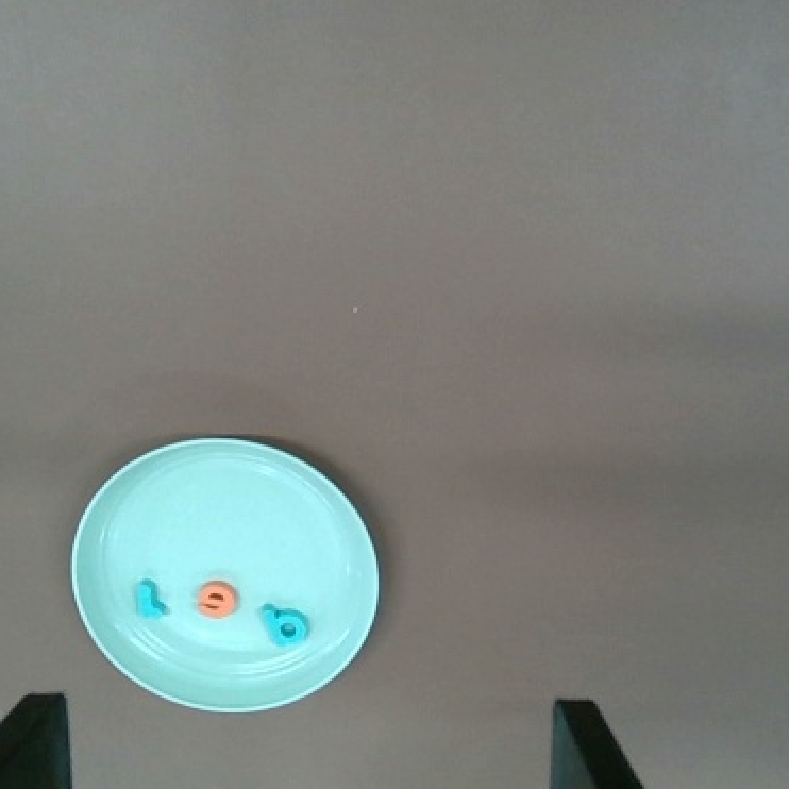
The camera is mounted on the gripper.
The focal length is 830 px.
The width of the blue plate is 19.7 centimeters.
